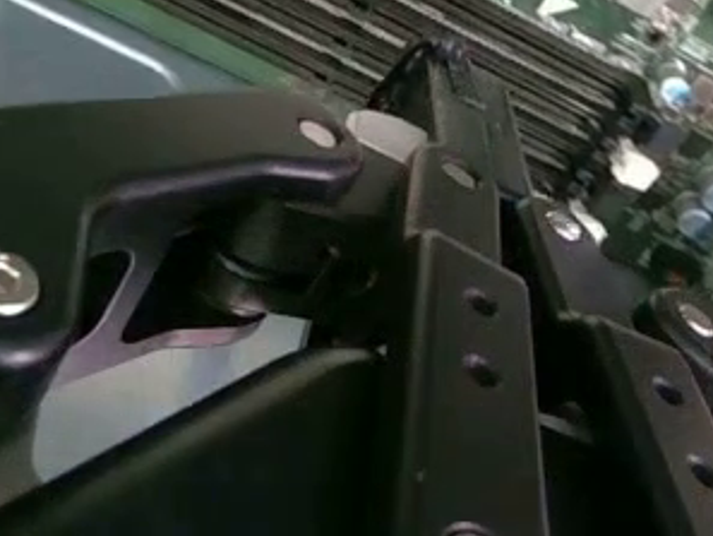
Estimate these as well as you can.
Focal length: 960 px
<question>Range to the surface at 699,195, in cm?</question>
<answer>22.7 centimeters or so.</answer>
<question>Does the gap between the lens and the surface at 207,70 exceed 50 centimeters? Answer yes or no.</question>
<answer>no</answer>
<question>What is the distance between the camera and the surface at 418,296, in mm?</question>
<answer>92 millimeters or so.</answer>
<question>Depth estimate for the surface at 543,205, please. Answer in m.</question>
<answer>Its depth is about 0.129 meters.</answer>
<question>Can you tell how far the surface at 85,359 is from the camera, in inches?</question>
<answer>3.8 inches.</answer>
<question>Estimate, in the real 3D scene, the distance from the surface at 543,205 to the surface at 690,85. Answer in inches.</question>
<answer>I get 4.0 inches.</answer>
